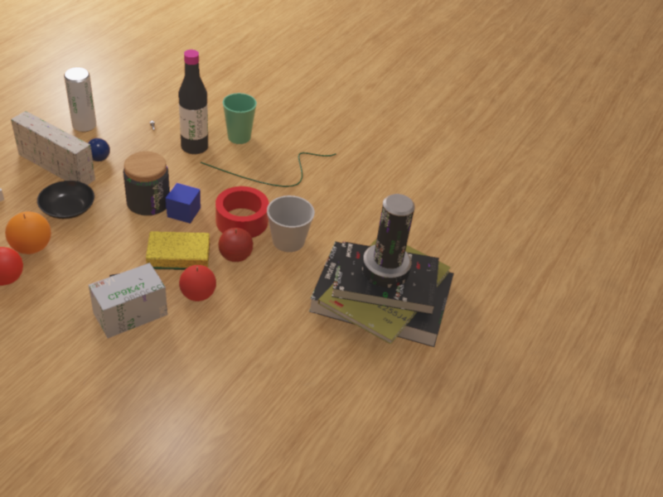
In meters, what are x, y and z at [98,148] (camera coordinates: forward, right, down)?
(1.670, -0.482, -0.206)

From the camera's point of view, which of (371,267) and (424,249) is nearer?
(371,267)

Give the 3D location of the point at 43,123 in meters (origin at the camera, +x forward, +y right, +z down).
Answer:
(1.633, -0.582, -0.252)

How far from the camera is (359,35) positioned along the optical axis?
2.180m

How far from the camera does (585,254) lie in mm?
1634

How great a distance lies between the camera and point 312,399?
1323 mm

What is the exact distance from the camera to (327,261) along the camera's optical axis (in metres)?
1.504

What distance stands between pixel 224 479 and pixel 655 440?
0.702 meters

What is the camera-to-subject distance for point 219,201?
157.7cm

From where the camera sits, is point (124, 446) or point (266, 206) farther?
point (266, 206)

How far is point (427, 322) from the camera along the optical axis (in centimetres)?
141.8

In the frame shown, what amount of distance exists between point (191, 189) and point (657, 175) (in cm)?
105.6

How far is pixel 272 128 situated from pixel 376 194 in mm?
310

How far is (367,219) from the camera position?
165.2 cm

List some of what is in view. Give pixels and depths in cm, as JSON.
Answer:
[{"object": "book", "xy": [399, 296], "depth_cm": 140.9}, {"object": "bottle", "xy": [193, 107], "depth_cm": 166.6}]

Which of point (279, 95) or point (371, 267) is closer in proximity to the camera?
point (371, 267)

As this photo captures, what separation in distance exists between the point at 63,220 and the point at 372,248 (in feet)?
2.002

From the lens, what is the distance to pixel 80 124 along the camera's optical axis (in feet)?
5.753
